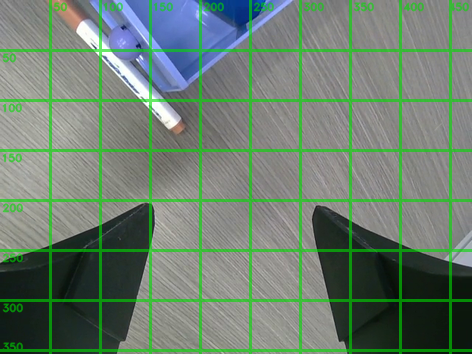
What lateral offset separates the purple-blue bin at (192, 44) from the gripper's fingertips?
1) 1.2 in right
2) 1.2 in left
2)

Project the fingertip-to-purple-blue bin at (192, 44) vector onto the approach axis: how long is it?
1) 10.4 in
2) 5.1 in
2)

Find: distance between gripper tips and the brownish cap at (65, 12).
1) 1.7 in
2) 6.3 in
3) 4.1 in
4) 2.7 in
2)

